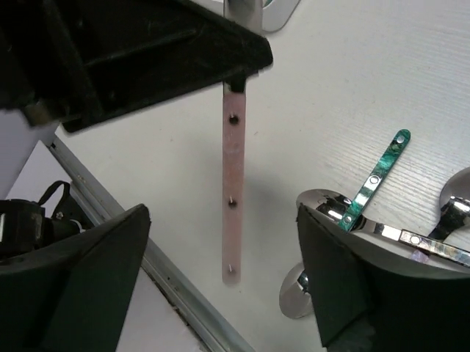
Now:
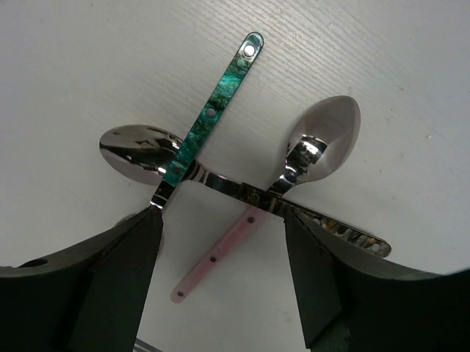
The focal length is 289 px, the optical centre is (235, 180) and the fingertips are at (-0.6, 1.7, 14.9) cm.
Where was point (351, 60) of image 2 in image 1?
out of view
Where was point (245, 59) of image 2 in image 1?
[398, 145]
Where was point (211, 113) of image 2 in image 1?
[374, 180]
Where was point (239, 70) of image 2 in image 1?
[394, 152]
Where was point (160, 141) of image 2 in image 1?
[336, 198]
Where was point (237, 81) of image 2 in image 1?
[393, 159]
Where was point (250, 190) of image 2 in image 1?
[411, 234]
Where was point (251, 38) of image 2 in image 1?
[401, 133]
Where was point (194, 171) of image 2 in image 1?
[362, 223]
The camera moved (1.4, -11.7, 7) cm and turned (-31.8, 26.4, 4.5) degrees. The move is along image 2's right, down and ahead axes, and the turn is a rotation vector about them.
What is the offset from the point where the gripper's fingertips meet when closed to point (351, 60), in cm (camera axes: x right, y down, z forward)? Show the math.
In image 1: out of view, so can't triangulate
Depth by eye ~ 18.5 cm
Right of the camera = (x - centre x) * depth / focal length = (351 - 235) * 18.5 / 289 = 7.4 cm
Down from the camera = (y - centre y) * depth / focal length = (60 - 180) * 18.5 / 289 = -7.7 cm
Offset = (right, down, depth) - fingertips = (7.4, -7.7, 18.5) - (-0.6, 1.7, 14.9) = (8.0, -9.4, 3.6) cm
If I closed now, would that point be between the fingertips? no
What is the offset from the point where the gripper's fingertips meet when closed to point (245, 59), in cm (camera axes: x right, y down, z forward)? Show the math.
In image 1: (398, 145)
Lens distortion: small
Corrected for the turn = (398, 145) rotated by (31.8, -26.4, -4.5) degrees = (257, -42)
Parallax in y = -42 - 59 = -101 px
Pixels from centre = -42 - 180 = -222 px
Depth = (focal length * move down - pixels from centre * move ahead) / parallax = (289 * (-11.7) - (-222) * 7) / (-101) = (-3381.3 - (-1554)) / (-101) = -1827.3 / (-101) = 18.1 cm
Right of the camera = (x - centre x) * depth / focal length = (245 - 235) * 18.1 / 289 = 0.6 cm
Down from the camera = (y - centre y) * depth / focal length = (59 - 180) * 18.1 / 289 = -7.6 cm
Offset = (right, down, depth) - fingertips = (0.6, -7.6, 18.1) - (-0.6, 1.7, 14.9) = (1.2, -9.3, 3.2) cm
If I closed now, would that point be between the fingertips? no
